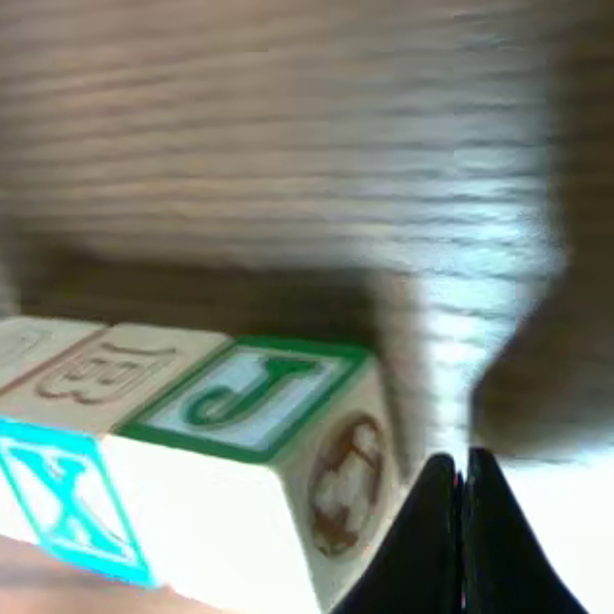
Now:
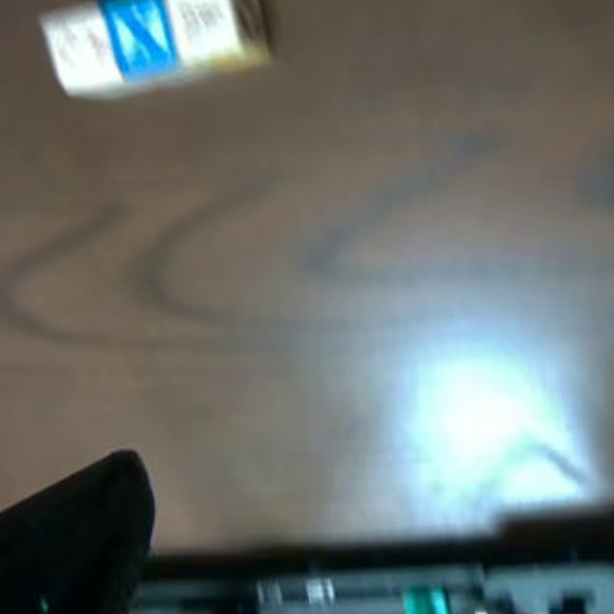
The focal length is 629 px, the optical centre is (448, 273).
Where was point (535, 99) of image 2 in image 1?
out of view
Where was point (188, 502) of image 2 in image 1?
out of view
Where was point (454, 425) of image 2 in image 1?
out of view
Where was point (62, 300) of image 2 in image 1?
out of view
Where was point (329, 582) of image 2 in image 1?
out of view
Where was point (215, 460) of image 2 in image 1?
out of view
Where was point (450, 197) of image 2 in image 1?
out of view
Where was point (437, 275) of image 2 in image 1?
out of view
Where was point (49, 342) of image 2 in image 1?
out of view
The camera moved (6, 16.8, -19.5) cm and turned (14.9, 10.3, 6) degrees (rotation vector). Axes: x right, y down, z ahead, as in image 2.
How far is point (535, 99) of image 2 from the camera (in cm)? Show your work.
Match in image 1: out of view, so can't triangulate
Depth ~ 27.4 cm
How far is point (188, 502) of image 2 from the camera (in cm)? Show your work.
Match in image 1: out of view, so can't triangulate
Depth ~ 34.9 cm
